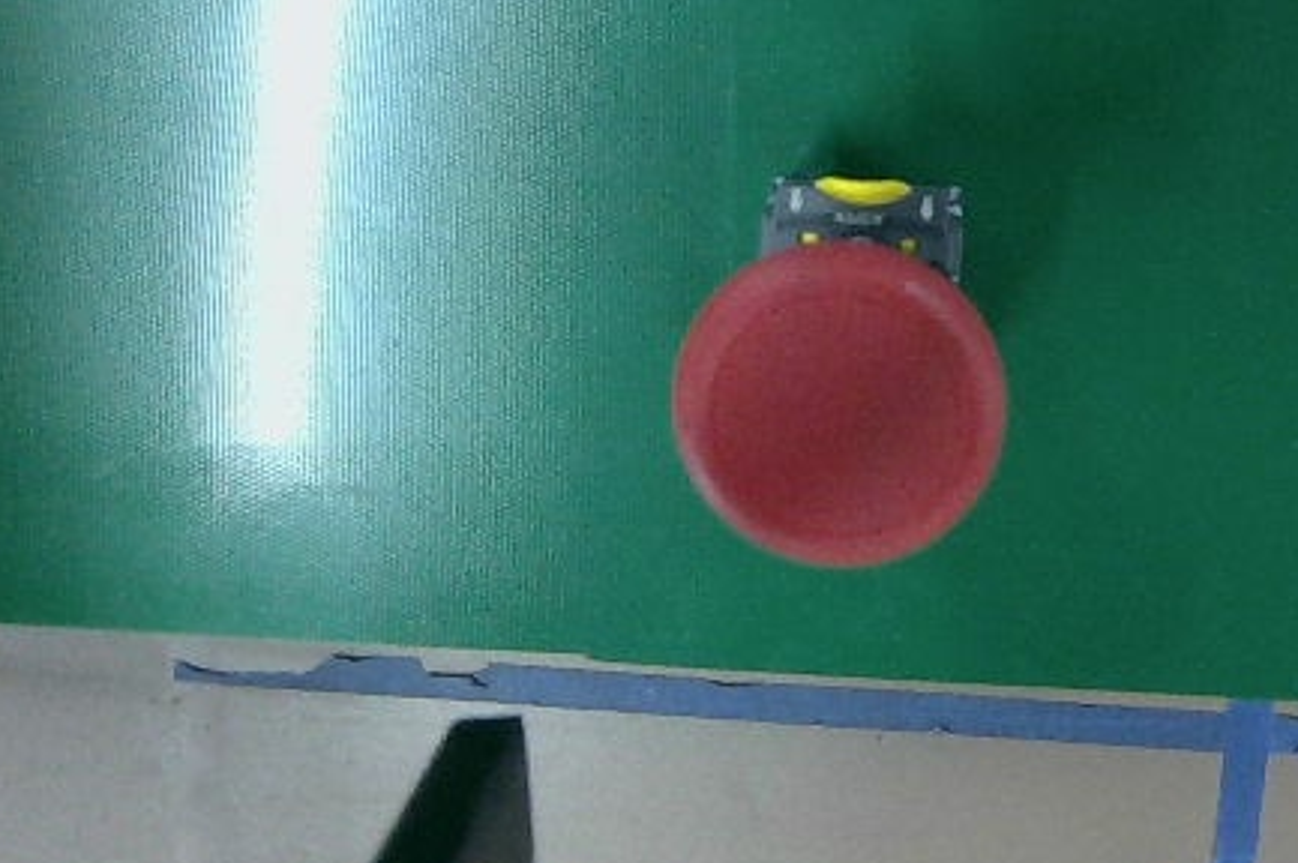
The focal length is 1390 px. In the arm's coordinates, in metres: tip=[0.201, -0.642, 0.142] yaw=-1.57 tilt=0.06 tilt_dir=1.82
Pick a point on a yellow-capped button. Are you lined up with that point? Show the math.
Yellow-capped button: at (849, 190)
Spot straight below the gripper: (938, 514)
Offset right in the image ~ -0.013 m
Offset up in the image ~ 0.057 m
Image right, in the arm's axes = (cos(yaw), sin(yaw)) = (cos(-1.57), sin(-1.57)) = (0.001, -1.000)
Image up, in the arm's axes = (-sin(yaw), cos(yaw)) = (1.000, 0.001)
Move = offset right * image right + offset up * image up = -0.013 * (0.001, -1.000) + 0.057 * (1.000, 0.001) = (0.057, 0.013) m
Target = tip + move = (0.201, -0.642) + (0.057, 0.013) = (0.258, -0.629) m
Distance to move = sqrt(0.057**2 + 0.013**2) = 0.058 m
Lined up (within 0.02 m)? 0.058 >= 0.02, so no
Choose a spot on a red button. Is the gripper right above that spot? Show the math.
Red button: at (837, 379)
Spot straight below the gripper: (938, 514)
Offset right in the image ~ -0.012 m
Offset up in the image ~ 0.037 m
Image right, in the arm's axes = (cos(yaw), sin(yaw)) = (cos(-1.57), sin(-1.57)) = (0.001, -1.000)
Image up, in the arm's axes = (-sin(yaw), cos(yaw)) = (1.000, 0.001)
Move = offset right * image right + offset up * image up = -0.012 * (0.001, -1.000) + 0.037 * (1.000, 0.001) = (0.037, 0.012) m
Target = tip + move = (0.201, -0.642) + (0.037, 0.012) = (0.238, -0.630) m
Distance to move = sqrt(0.037**2 + 0.012**2) = 0.039 m
Lined up (within 0.02 m)? 0.039 >= 0.02, so no
